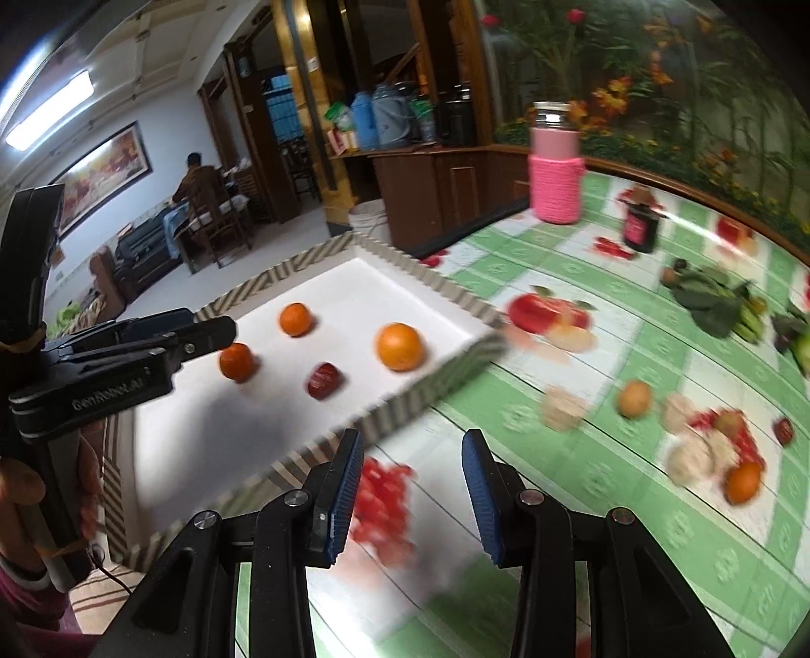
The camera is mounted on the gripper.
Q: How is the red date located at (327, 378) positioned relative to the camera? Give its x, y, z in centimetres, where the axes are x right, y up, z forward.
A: (-5.6, -1.3, 21.6)
